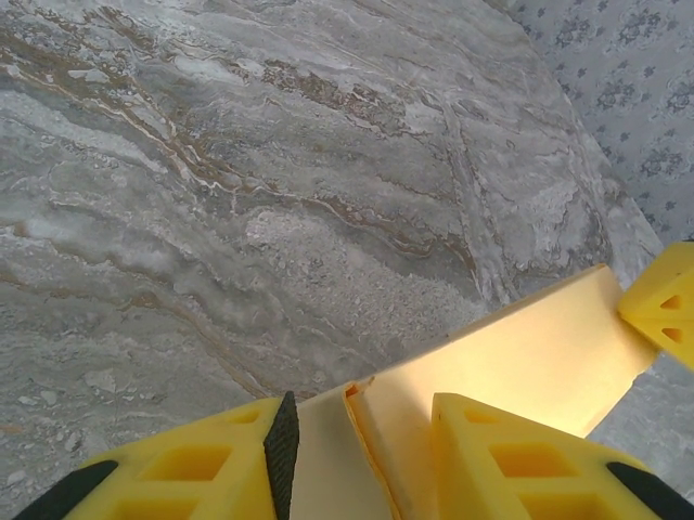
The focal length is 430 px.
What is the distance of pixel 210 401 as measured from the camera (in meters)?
0.17

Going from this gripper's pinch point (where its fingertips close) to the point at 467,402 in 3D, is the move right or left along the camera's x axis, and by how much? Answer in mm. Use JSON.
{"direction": "right", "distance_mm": 22}

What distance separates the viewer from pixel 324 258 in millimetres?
231

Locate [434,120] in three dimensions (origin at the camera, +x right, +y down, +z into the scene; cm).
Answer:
(6.9, -11.7, 35.6)

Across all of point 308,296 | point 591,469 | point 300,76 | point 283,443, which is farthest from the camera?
point 300,76

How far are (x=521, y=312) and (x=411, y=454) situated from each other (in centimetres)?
6.3

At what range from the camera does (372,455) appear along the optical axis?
87 millimetres

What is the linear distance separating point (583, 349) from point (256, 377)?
0.417ft

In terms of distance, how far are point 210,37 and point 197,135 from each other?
0.257ft

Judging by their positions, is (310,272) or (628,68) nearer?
(310,272)

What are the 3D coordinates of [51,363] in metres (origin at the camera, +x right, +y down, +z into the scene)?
(-0.104, 0.036, 0.145)

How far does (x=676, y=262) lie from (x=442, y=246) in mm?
149

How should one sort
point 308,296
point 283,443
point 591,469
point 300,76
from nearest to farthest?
1. point 591,469
2. point 283,443
3. point 308,296
4. point 300,76

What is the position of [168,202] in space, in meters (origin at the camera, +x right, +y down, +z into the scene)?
(-0.084, -0.027, 0.195)

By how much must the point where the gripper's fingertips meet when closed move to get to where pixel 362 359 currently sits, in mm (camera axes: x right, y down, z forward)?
(4, 15, 124)

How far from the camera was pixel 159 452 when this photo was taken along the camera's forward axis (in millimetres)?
66

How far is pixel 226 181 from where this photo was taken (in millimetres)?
217

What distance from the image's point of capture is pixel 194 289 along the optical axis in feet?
0.60

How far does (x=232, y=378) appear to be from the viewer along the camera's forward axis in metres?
0.18

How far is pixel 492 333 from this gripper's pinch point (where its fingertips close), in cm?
4.9

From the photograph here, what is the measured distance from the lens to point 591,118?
613mm

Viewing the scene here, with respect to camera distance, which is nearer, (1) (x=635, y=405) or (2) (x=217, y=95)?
(2) (x=217, y=95)

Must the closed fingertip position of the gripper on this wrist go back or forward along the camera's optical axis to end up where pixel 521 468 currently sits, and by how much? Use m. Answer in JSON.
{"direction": "back", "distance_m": 0.022}

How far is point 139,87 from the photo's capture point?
21.1 cm

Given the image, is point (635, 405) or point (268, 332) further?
point (635, 405)

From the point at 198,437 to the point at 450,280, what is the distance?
9.01 inches

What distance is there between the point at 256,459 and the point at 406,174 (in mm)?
260
